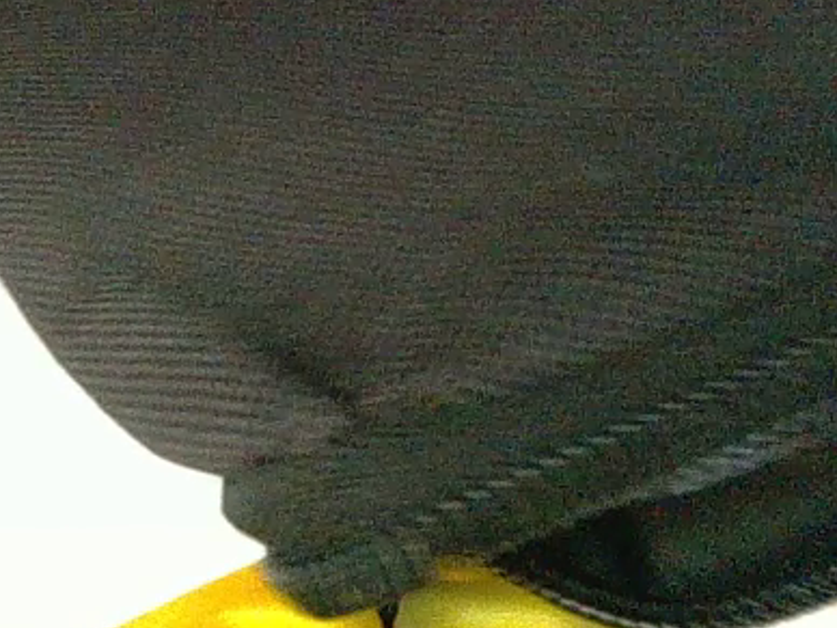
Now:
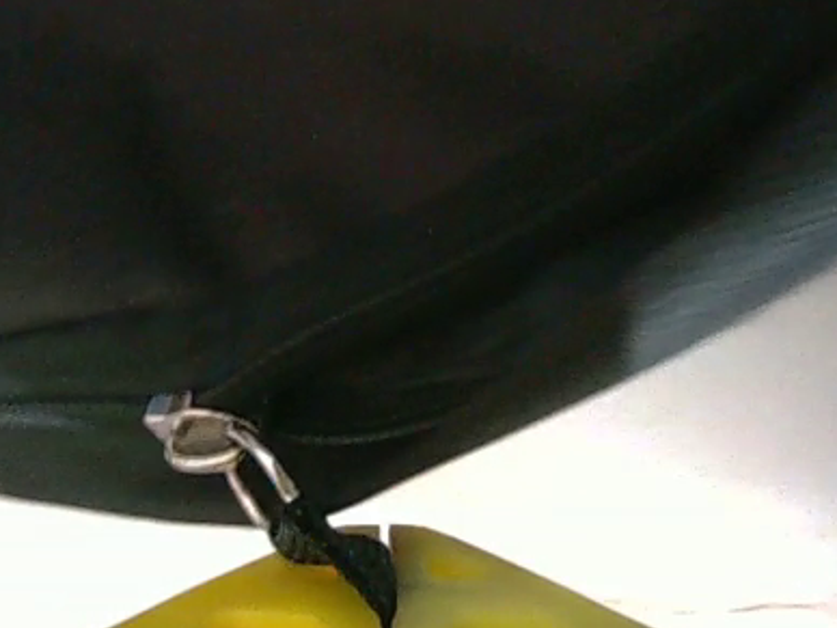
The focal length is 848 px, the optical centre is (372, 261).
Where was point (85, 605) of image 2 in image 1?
[74, 561]
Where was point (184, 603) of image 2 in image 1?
on the gripper
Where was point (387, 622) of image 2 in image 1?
on the gripper
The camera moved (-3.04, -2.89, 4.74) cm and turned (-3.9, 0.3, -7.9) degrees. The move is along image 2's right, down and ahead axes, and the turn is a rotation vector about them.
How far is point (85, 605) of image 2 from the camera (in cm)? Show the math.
Same point in image 1: (74, 561)
Lens distortion: small
Without the rotation = (74, 561) rotated by (3.9, -0.3, 7.9) degrees = (41, 455)
Parallax in y = 455 − 605 = -150 px
Pixels from centre = 455 − 261 = 194 px
Depth = (focal length × move down − pixels from centre × move ahead) / parallax = (848 × (-2.89) − 194 × 4.74) / (-150) = (-2450.72 − 919.56) / (-150) = -3370.28 / (-150) = 22.5 cm
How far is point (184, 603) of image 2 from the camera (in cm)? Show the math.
Same point in image 1: it moves with the camera, so can't triangulate
Depth ≈ 7.3 cm
